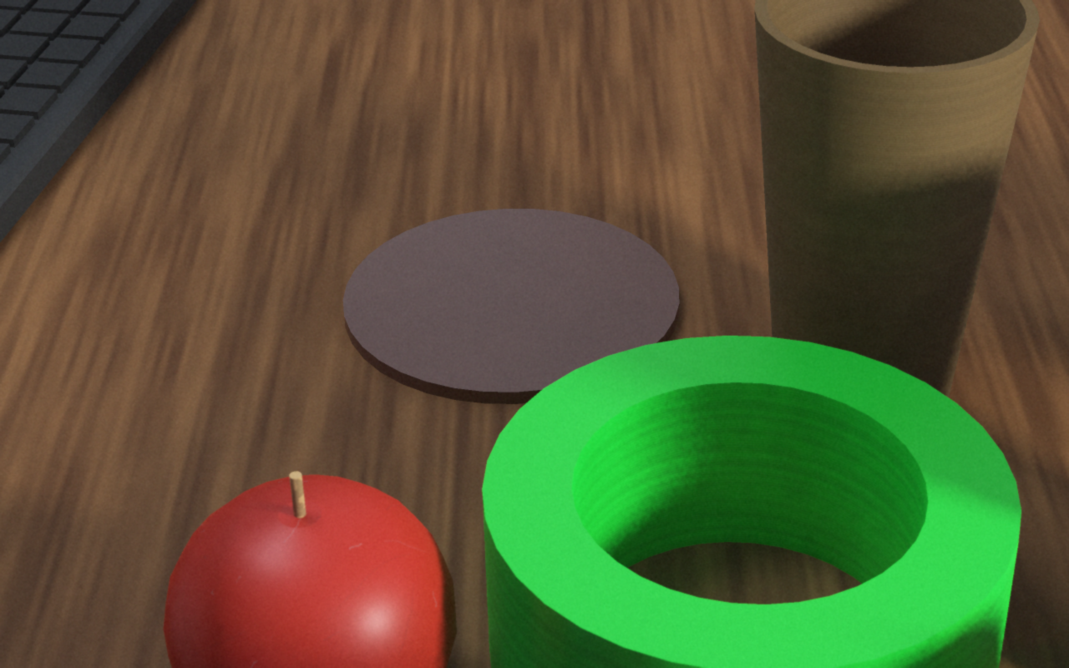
Find the distance between the coaster at pixel (x=506, y=302) and the cup at pixel (x=885, y=167).
(A) 14.0 cm
(B) 24.1 cm
A
Find the distance between pixel (x=788, y=478) and pixel (x=561, y=382).
(A) 3.2 cm
(B) 6.0 cm
B
Find the distance between pixel (x=981, y=282) and pixel (x=535, y=279).
(A) 13.1 cm
(B) 3.3 cm
(C) 1.6 cm
(D) 6.5 cm
A
Find the distance between pixel (x=717, y=493) and pixel (x=367, y=337).
(A) 12.6 cm
(B) 8.9 cm
A
